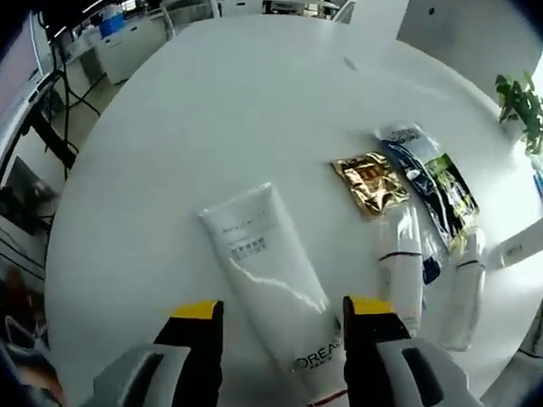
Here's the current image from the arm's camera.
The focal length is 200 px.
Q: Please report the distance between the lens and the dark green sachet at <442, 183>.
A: 17 centimeters
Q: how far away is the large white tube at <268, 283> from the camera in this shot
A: 12 centimeters
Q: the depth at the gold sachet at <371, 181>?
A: 17 centimeters
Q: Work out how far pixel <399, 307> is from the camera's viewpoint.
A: 10 centimeters
